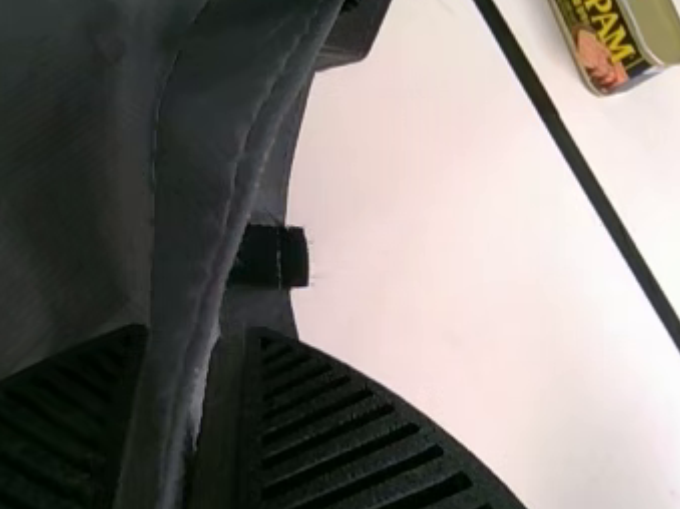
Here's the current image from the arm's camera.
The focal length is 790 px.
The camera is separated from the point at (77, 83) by 235 mm.
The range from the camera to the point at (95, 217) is 232 mm.
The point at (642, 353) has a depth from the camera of 476 mm.
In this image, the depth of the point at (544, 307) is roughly 437 mm.
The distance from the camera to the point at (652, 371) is 477 mm.
